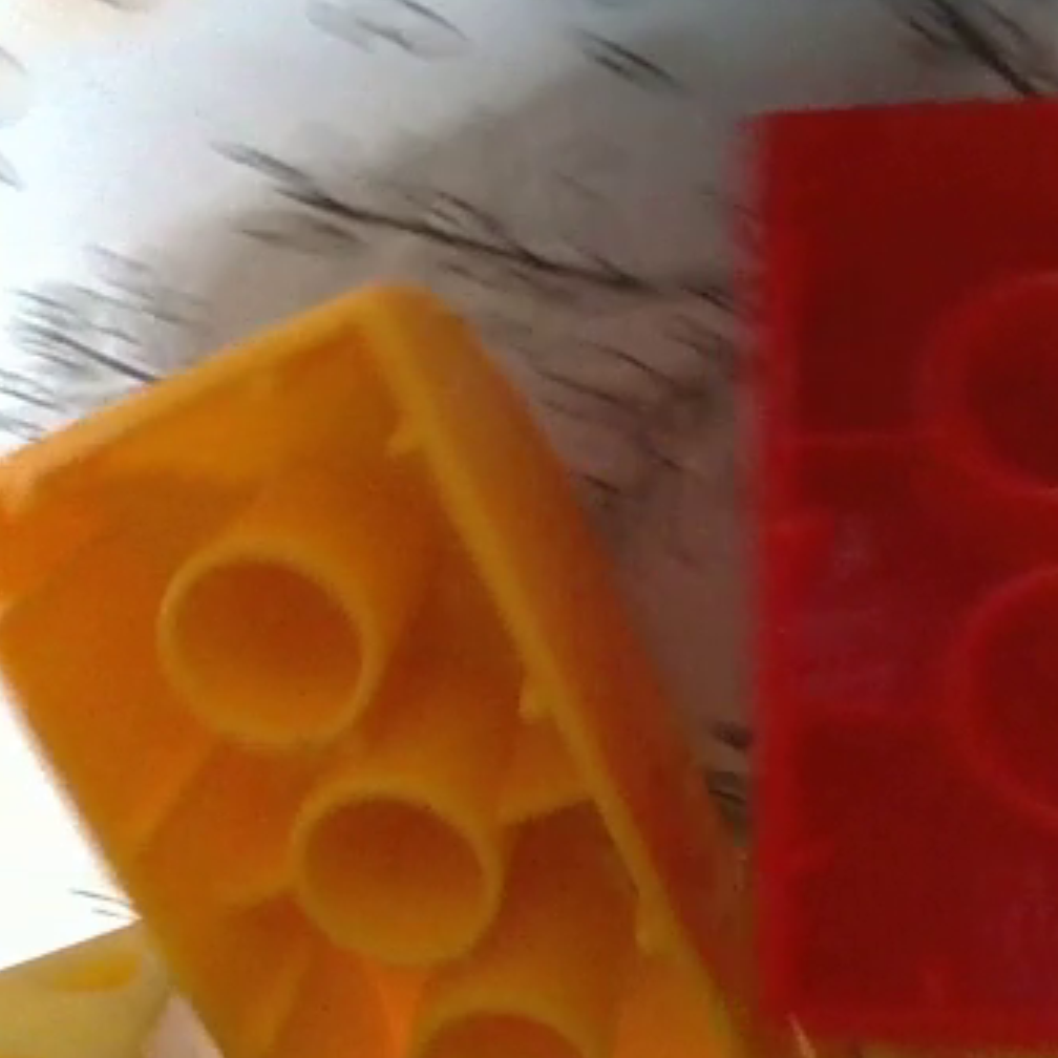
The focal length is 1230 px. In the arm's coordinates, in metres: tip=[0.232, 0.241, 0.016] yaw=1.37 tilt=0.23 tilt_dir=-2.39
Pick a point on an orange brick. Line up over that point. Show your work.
Orange brick: at (388, 842)
Going straight down, the gripper lands at: (506, 961)
Offset right in the image: about -0.003 m
Offset up in the image: about 0.021 m
Image right, in the arm's axes = (cos(yaw), sin(yaw)) = (cos(1.37), sin(1.37)) = (0.199, 0.980)
Image up, in the arm's axes = (-sin(yaw), cos(yaw)) = (-0.980, 0.199)
Move = offset right * image right + offset up * image up = -0.003 * (0.199, 0.980) + 0.021 * (-0.980, 0.199) = (-0.021, 0.001) m
New position = tip + move = (0.232, 0.241) + (-0.021, 0.001) = (0.211, 0.242) m
Distance to move = sqrt((-0.021)^2 + 0.001^2) = 0.021 m
Lined up before moving (within 0.02 m)? 0.021 >= 0.02, so no
